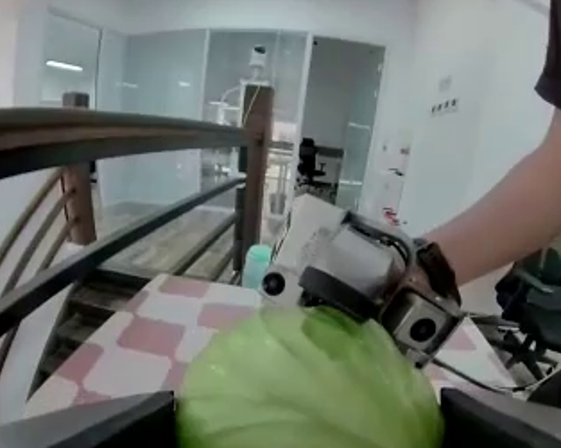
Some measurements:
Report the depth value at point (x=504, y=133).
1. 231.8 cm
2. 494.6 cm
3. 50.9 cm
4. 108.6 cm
4
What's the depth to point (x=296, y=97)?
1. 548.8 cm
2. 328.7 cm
2
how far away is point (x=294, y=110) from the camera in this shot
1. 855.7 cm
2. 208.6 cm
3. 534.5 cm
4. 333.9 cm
4
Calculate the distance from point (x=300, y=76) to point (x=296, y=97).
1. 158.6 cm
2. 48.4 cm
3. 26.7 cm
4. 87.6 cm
3
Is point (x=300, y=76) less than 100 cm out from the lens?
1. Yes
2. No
2
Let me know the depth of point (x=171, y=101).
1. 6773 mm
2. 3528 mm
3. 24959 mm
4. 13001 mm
2
